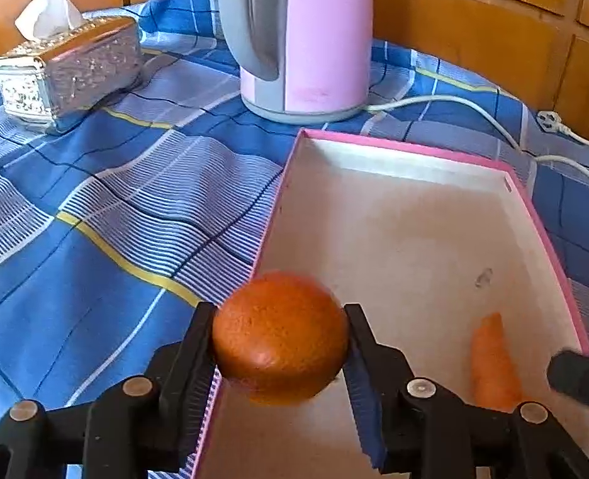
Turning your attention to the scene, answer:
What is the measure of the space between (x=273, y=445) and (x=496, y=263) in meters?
0.190

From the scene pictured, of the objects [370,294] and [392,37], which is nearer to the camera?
[370,294]

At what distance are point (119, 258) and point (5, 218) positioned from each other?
0.427 feet

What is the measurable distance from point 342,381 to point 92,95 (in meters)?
0.407

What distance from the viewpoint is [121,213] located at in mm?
265

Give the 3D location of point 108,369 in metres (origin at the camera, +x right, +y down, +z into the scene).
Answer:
(-0.093, 0.068, 0.173)

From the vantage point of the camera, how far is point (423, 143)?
1.144 feet

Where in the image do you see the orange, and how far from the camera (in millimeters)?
(280, 337), 92 millimeters

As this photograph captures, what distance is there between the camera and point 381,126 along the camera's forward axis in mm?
368

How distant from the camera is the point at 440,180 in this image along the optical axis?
307 mm

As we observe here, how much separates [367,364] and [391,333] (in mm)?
120

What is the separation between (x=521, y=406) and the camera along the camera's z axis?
71mm

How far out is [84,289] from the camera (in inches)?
8.12

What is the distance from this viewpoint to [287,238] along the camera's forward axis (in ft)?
0.794

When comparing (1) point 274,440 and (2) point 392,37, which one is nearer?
(1) point 274,440

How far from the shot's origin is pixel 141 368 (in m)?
0.175

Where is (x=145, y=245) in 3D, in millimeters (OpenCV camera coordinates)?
(-98, 5, 243)

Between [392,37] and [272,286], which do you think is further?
[392,37]
